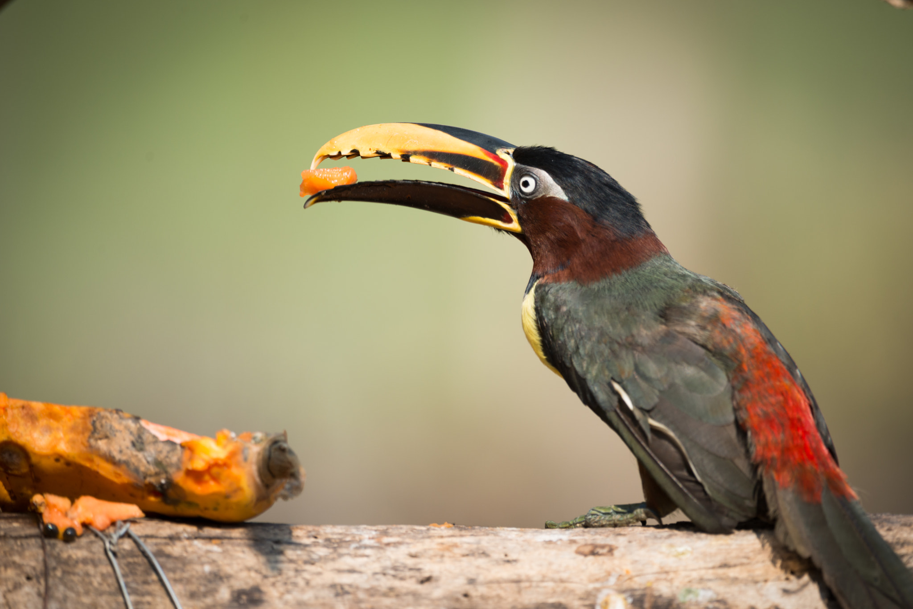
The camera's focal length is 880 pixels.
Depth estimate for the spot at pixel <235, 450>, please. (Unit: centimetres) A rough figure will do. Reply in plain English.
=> The z-distance from the camera to the spot at pixel <235, 450> is 31 cm.
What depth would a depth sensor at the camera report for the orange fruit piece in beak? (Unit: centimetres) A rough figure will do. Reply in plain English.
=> The orange fruit piece in beak has a depth from the camera of 42 cm.
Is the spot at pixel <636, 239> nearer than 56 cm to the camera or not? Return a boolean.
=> true
